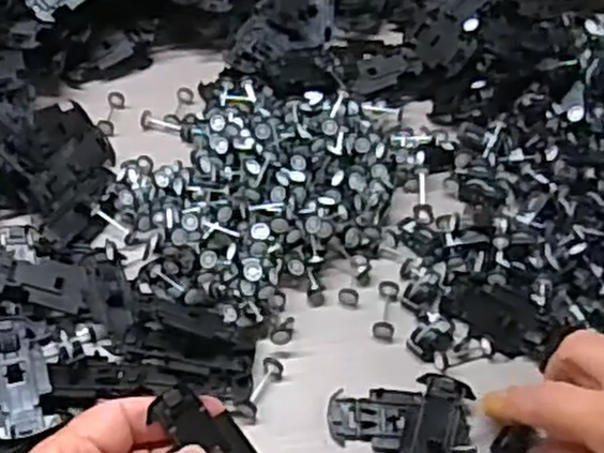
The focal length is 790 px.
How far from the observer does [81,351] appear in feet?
1.234

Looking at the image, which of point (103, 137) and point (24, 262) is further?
point (103, 137)

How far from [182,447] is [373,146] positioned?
0.231m

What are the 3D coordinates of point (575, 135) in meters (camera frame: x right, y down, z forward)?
(0.164, -0.054, 0.506)

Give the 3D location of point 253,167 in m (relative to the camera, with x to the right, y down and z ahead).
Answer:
(-0.027, -0.032, 0.434)

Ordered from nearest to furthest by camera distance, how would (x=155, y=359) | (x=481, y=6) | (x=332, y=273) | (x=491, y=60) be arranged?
(x=155, y=359) < (x=332, y=273) < (x=491, y=60) < (x=481, y=6)

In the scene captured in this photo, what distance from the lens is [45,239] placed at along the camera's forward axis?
0.419 meters

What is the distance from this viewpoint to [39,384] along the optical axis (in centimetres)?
36.5

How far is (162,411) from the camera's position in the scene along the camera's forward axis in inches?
12.27

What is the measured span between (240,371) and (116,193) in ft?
0.437

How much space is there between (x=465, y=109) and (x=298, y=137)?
123 millimetres

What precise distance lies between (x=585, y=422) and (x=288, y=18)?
0.335 meters

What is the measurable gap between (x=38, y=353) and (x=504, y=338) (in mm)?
235

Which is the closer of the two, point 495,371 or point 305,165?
point 495,371

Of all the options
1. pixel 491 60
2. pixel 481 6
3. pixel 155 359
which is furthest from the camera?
pixel 481 6

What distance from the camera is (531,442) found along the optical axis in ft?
1.229

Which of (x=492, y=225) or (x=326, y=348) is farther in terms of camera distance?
(x=492, y=225)

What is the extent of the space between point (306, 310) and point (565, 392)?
14.0 centimetres

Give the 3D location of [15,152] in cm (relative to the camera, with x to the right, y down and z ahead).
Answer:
(-16.1, -4.2, 43.5)

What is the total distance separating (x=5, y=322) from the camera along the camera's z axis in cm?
38.1

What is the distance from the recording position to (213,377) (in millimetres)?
379

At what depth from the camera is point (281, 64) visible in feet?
1.695

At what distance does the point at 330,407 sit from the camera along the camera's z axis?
0.384 meters
